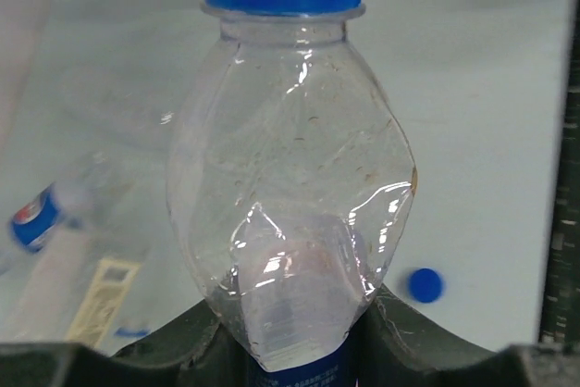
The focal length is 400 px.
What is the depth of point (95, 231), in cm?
44.0
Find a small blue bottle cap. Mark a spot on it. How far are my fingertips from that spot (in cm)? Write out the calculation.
Where the fingertips would meet: at (305, 270), depth ≈ 14.9 cm
Small blue bottle cap: at (427, 284), depth ≈ 34.2 cm
Forward = object depth - fingertip depth = 34.2 - 14.9 = 19.3 cm
Right of the fingertips ≈ 10.2 cm
Down from the fingertips ≈ 3.5 cm
Straight-line distance = sqrt(forward^2 + right^2 + down^2) = sqrt(19.3^2 + 10.2^2 + 3.5^2) = 22.1 cm
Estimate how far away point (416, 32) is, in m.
0.399
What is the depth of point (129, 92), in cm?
50.8
